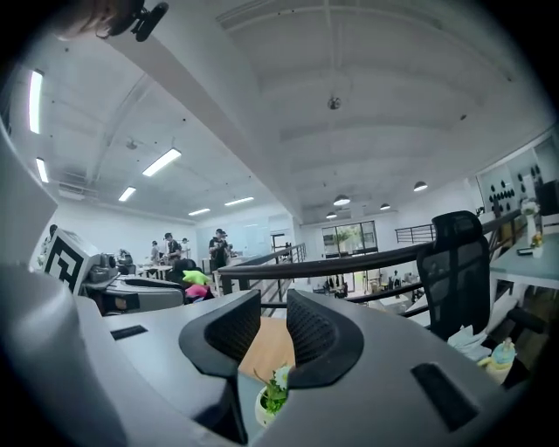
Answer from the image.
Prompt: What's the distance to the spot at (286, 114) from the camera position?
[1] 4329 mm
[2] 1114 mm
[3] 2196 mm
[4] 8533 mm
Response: 3

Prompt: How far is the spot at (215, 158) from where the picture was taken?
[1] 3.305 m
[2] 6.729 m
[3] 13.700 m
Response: 1

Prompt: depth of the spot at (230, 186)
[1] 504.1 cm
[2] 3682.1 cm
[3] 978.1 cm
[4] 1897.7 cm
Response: 1

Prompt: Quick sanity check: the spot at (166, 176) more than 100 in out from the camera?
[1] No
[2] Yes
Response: 2

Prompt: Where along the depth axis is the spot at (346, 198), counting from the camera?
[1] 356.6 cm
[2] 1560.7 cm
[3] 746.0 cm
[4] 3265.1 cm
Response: 1

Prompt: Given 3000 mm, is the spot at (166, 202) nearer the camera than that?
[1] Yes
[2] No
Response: 2

